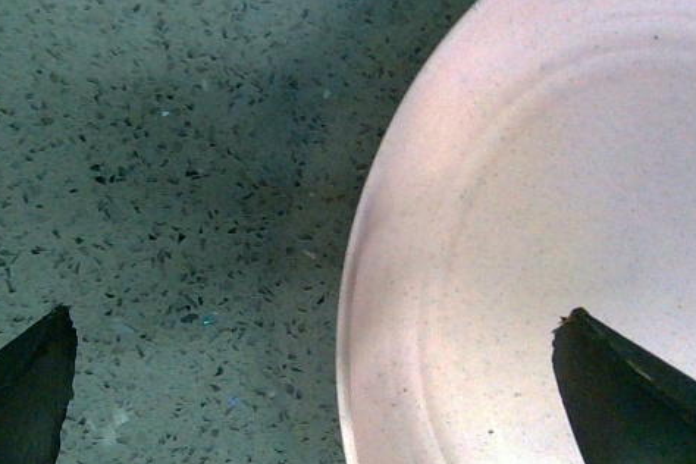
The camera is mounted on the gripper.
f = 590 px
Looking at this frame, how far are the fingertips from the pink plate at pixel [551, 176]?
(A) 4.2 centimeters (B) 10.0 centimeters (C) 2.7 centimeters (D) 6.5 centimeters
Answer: (B) 10.0 centimeters
